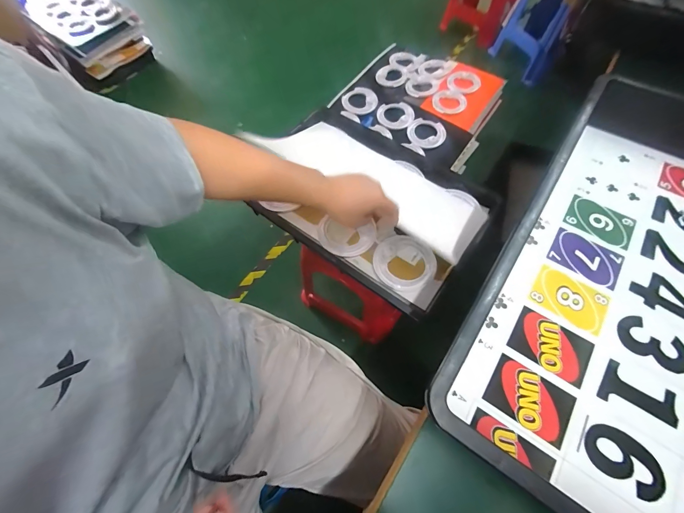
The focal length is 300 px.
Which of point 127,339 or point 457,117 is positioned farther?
point 457,117

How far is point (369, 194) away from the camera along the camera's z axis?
1.491 feet

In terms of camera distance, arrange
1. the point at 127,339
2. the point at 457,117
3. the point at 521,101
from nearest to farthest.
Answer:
the point at 127,339 → the point at 457,117 → the point at 521,101

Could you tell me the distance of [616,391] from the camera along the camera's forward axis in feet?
1.014

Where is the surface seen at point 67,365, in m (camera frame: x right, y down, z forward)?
(-0.170, 0.068, 0.184)

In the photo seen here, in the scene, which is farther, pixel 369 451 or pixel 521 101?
pixel 521 101

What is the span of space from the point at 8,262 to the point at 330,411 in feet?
1.352

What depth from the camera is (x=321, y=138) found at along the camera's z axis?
0.784 m

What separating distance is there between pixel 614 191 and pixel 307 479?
623mm

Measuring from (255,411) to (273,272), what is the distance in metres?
0.787

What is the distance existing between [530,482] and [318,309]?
2.776 feet

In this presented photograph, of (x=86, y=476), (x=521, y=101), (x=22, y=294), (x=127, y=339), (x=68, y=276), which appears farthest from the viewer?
(x=521, y=101)

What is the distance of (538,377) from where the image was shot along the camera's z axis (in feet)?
1.045

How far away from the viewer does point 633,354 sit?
12.79 inches

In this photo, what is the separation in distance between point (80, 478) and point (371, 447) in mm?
344

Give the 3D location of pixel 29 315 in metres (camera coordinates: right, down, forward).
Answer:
(-0.161, 0.030, 0.152)

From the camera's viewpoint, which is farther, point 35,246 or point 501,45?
point 501,45

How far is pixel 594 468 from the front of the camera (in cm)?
28.1

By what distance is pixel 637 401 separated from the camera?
304 mm

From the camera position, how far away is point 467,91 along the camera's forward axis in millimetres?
1220

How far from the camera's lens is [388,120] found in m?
1.111

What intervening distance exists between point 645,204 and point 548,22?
163.3 cm

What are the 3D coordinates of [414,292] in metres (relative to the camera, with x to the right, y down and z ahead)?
(0.152, 0.076, 0.624)
